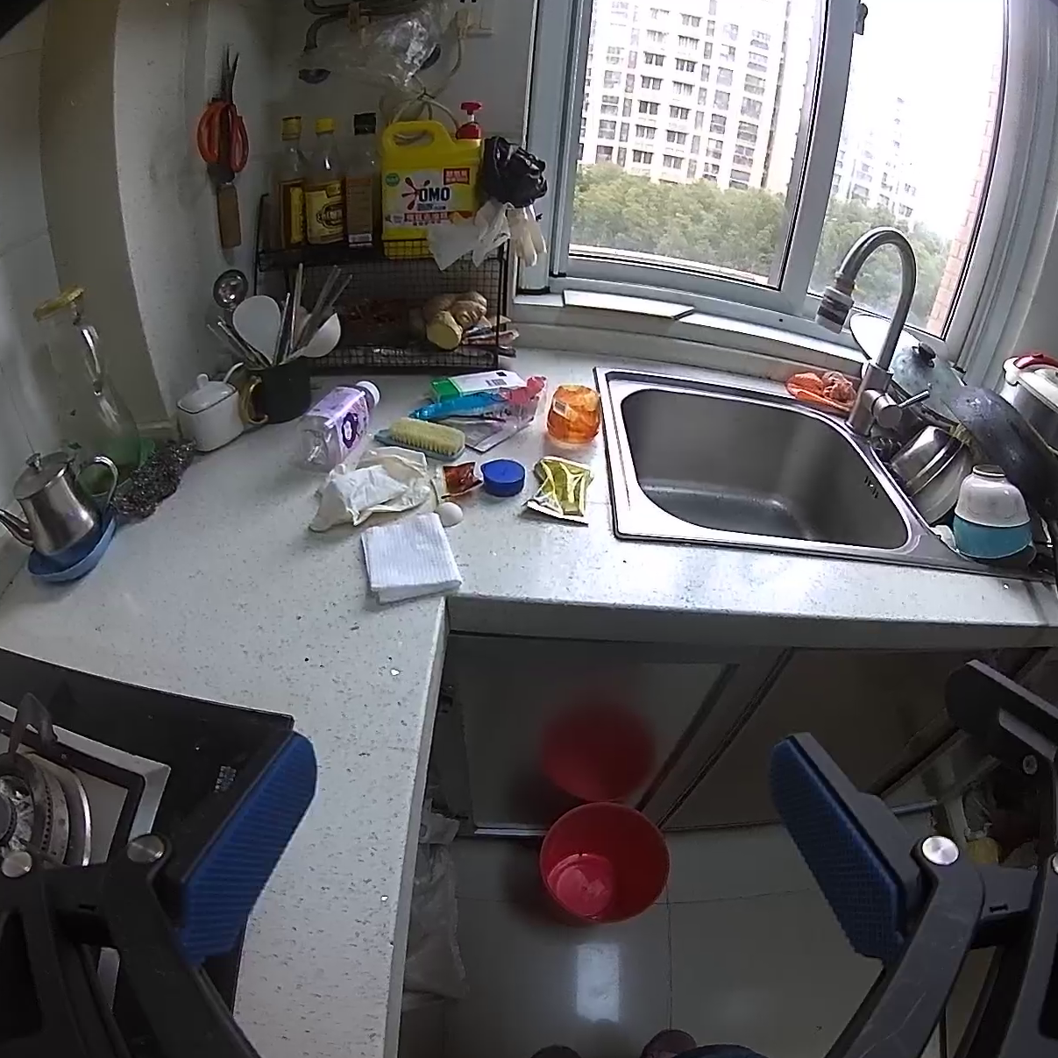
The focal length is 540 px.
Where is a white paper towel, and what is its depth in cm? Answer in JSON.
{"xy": [410, 560], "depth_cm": 45.7}
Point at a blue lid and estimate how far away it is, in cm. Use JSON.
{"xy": [503, 477], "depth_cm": 53.3}
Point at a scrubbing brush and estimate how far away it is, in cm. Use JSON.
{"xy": [440, 441], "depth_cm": 56.8}
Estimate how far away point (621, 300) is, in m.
0.815
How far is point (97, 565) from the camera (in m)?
0.429
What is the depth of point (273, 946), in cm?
23.4
